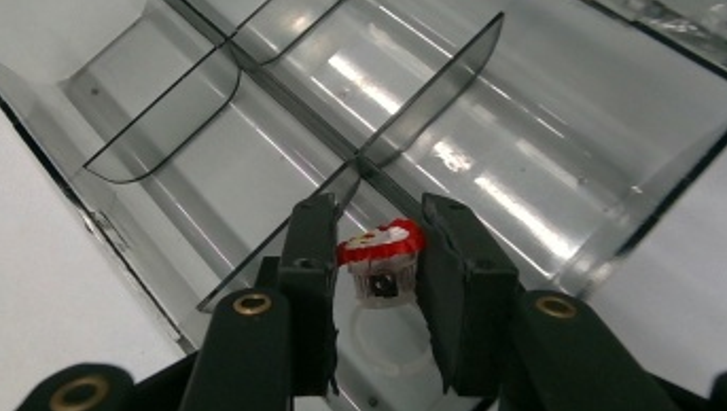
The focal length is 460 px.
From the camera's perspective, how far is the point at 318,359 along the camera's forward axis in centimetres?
7.3

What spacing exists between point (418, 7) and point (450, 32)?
0.61 inches

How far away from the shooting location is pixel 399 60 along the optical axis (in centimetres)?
15.8

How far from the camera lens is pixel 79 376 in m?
0.056

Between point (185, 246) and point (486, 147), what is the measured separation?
10.1 centimetres

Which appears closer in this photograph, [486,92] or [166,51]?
[486,92]

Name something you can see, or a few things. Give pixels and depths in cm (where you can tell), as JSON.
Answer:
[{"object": "clear ring", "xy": [382, 248]}, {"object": "divider", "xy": [416, 96], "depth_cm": 12.7}]

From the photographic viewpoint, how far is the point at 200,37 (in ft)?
0.556

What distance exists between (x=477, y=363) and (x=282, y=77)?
0.392 ft

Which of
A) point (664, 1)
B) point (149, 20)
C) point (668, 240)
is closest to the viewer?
point (668, 240)

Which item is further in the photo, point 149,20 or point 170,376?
point 149,20

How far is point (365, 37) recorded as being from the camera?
162 millimetres

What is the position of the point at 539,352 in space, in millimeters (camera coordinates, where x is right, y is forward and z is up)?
(22, 61, -19)

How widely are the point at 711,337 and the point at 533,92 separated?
0.265 feet

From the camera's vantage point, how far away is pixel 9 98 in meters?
0.125

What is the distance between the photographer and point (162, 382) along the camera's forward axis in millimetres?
63

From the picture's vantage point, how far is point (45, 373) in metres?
0.139

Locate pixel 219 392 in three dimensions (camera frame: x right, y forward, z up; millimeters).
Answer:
(-16, 50, -21)
